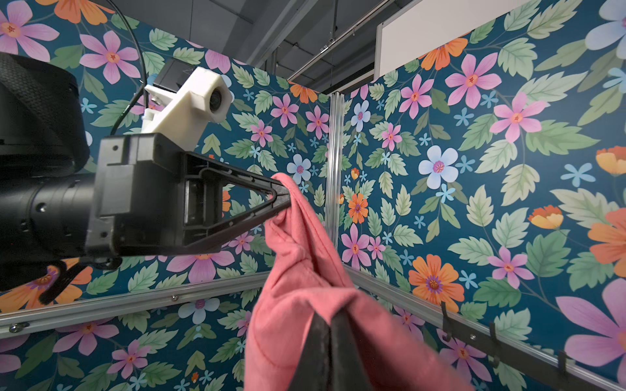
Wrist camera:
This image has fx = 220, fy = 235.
In the comparison between the spot at [212, 183] and the spot at [570, 282], the closer to the camera is the spot at [212, 183].
Between the spot at [484, 45] and the spot at [279, 198], the one lying at greater depth is the spot at [484, 45].
The z-distance from the camera to the spot at [544, 76] is 34.7 cm.
Seen from the camera, the spot at [564, 74] lies at a depth of 33.0 cm.
The 3D distance between the spot at [564, 74] and the spot at [385, 109] comes to 33.7 cm.
Measured point to point, the spot at [484, 45] and the spot at [570, 282] are 39.9 cm apart.
From the look of it, the spot at [385, 109] is 59.9 cm from the camera.
